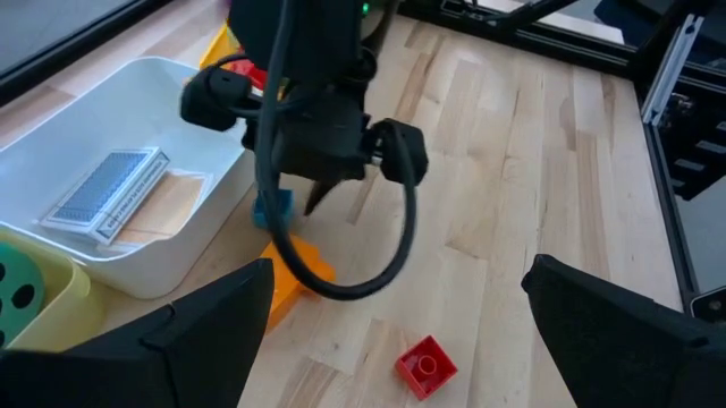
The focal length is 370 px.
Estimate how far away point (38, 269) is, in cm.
26.3
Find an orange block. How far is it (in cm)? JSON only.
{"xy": [288, 288], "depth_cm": 27.9}
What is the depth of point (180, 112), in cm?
25.6
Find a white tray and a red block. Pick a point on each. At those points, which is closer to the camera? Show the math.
White tray: pixel (121, 117), depth ~ 34.4 cm
Red block: pixel (424, 366), depth ~ 27.4 cm
Comparison: 27.4 < 34.4
Answer: red block
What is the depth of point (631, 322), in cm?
6.8
